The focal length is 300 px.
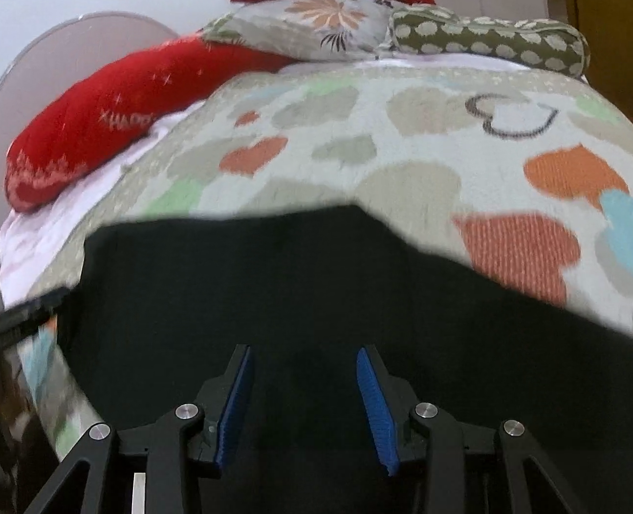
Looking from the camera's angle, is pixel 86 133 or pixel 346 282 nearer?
pixel 346 282

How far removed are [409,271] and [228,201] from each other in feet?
0.674

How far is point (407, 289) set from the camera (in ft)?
0.498

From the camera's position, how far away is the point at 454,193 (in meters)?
0.216

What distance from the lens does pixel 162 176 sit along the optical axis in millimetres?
401

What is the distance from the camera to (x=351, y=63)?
523 millimetres

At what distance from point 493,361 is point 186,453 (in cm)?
13.2

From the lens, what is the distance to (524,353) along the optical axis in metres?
0.116

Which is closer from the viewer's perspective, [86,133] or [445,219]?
[445,219]

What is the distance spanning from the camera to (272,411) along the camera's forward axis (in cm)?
13.2

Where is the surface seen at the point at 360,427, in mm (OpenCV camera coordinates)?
(21, 75, 117)

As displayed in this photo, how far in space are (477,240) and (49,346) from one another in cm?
42.8

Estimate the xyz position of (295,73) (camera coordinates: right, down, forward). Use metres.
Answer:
(-0.039, -0.400, 0.565)

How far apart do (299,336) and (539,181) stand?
227mm

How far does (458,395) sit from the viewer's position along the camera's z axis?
0.115 m

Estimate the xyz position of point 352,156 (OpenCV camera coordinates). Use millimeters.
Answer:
(36, -100, 286)

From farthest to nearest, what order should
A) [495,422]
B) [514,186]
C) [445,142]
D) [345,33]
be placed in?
[345,33] → [445,142] → [514,186] → [495,422]

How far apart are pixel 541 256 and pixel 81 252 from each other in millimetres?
521

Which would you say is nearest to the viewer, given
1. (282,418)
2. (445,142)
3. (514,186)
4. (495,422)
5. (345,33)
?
(495,422)

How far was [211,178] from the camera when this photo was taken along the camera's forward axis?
0.344 metres

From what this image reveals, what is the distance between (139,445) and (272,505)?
8.2 centimetres

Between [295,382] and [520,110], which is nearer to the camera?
[295,382]

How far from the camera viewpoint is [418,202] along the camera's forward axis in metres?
0.220
